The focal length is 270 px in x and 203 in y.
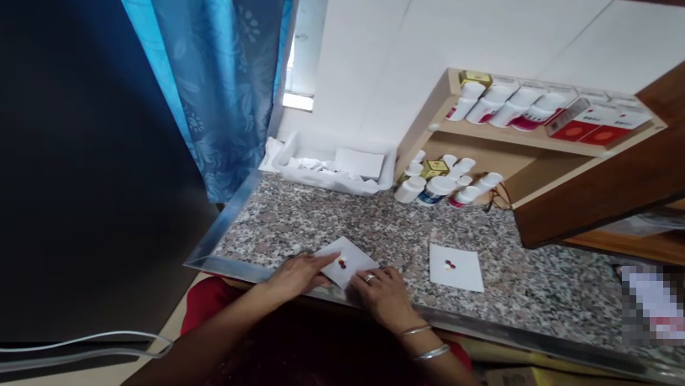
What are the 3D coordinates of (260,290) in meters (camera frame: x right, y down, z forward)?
(-0.122, 0.190, 0.370)

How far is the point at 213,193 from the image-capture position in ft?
2.55

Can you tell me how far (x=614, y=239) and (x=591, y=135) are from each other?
0.28m

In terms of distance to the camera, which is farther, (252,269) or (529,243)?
(529,243)

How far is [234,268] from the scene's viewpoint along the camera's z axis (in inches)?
17.47

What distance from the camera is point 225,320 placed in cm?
32.2

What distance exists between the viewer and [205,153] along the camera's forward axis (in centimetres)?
62.2

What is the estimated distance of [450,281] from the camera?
1.696 ft

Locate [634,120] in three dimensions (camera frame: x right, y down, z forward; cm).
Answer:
(41.6, -13.9, 46.4)

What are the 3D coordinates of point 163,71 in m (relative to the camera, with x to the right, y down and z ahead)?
(-0.341, -0.307, 0.469)

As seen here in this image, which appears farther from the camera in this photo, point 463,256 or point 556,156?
point 556,156

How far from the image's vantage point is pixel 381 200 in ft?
2.08

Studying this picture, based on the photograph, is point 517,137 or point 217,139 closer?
point 517,137

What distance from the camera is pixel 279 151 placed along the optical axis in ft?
1.97

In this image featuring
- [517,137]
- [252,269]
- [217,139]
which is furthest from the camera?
[217,139]

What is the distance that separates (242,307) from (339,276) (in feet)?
0.59

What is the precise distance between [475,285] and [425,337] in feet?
0.62

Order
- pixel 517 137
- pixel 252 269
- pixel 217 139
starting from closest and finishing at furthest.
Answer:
pixel 252 269
pixel 517 137
pixel 217 139

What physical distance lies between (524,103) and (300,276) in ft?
1.62

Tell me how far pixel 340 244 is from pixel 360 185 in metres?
0.18

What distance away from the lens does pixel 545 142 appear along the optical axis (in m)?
0.52

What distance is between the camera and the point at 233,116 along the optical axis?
60.4cm

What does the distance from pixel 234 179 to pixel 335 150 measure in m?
0.32
